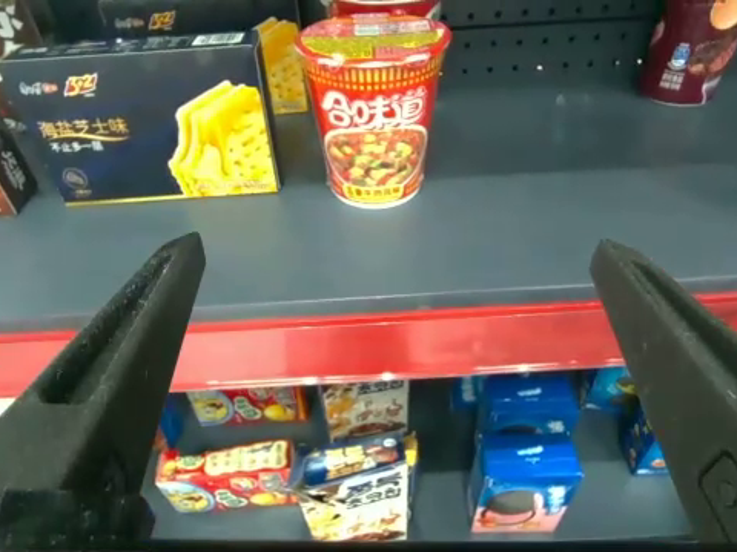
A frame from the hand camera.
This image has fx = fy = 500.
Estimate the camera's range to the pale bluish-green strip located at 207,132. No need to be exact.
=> I don't see any pale bluish-green strip in this image.
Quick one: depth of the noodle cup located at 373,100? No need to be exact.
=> About 27 centimeters
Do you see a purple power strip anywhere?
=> No
